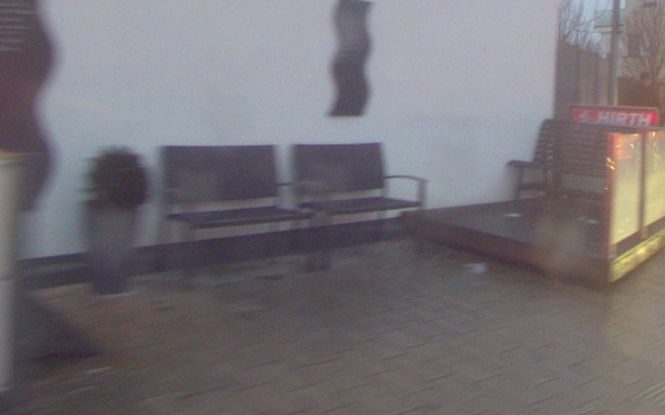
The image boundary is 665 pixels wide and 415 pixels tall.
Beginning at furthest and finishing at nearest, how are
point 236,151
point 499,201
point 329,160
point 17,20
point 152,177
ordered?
point 499,201 > point 329,160 > point 236,151 > point 152,177 > point 17,20

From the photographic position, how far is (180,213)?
221 inches

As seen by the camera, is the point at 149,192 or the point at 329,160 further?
the point at 329,160

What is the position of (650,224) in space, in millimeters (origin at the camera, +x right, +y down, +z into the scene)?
(2719, 137, 6409)

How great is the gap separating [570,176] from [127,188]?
5.47 meters

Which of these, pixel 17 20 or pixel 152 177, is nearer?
pixel 17 20

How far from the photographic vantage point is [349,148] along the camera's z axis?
21.7ft

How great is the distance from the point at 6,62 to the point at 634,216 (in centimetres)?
483

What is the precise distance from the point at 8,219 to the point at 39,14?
1289 millimetres

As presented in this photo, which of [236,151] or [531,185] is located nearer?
[236,151]

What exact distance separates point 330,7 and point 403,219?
2.09 m

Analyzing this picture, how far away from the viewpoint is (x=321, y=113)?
646 cm

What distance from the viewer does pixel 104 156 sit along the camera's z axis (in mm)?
4999

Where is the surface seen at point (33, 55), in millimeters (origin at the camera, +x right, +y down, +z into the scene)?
(-1928, -950, 4853)

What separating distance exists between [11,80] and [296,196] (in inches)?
96.6

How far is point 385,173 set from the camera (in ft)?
22.6

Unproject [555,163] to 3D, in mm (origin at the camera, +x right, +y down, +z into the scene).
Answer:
(2635, -507, 8814)

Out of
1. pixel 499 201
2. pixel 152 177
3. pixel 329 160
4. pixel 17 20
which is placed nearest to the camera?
pixel 17 20

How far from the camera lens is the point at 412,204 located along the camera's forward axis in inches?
264

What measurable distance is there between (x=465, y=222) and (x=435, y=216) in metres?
0.61

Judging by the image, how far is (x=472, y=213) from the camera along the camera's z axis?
7542 millimetres

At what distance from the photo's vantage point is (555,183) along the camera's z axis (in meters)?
8.20

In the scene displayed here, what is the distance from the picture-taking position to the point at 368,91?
269 inches
